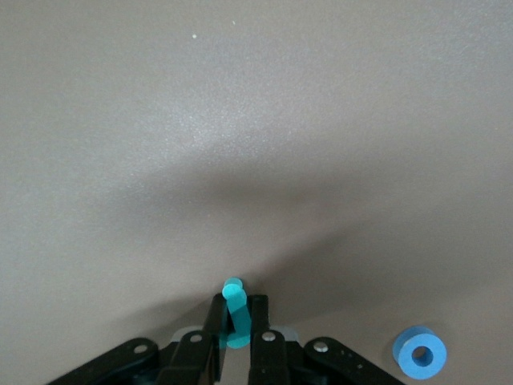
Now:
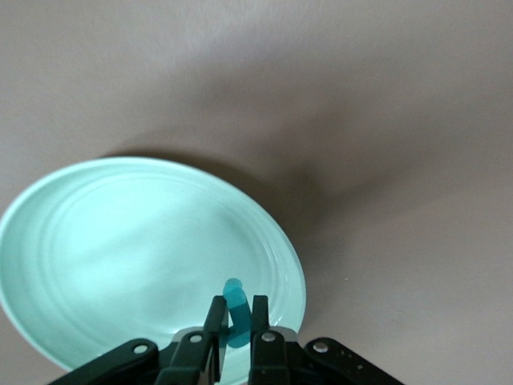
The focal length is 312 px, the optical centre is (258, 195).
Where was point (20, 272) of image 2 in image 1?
out of view
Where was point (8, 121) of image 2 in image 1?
out of view
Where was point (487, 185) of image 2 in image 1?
out of view
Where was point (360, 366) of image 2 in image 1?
on the gripper
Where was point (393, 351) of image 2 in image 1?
out of view
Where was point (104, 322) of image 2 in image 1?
out of view
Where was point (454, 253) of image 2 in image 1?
out of view
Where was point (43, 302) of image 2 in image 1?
out of view
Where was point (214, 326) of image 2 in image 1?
on the gripper
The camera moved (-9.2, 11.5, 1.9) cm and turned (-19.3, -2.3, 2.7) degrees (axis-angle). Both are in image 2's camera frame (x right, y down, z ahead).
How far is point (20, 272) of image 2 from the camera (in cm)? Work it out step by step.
Match in image 1: out of view, so can't triangulate
Depth ~ 20.1 cm
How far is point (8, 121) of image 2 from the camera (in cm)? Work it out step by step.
Match in image 1: out of view, so can't triangulate
Depth ~ 17.8 cm
